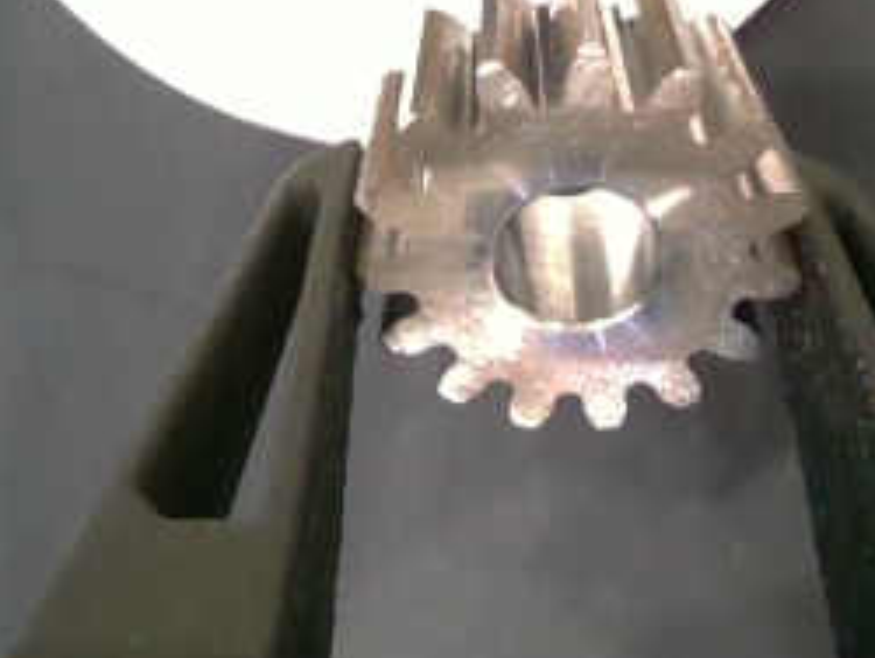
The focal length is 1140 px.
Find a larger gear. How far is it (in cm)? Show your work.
Pixel: (579, 190)
Opposite edges: (360, 263), (772, 126)
Apparent span = sqrt((772 - 360)**2 + (263 - 126)**2) = 434 px
Physical span ~ 3.8 cm
Depth = focal length * physical span / apparent span = 1140 * 3.8 / 434 = 10.0 cm
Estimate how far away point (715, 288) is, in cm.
10.5
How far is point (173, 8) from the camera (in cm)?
17.2
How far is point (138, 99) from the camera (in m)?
0.187
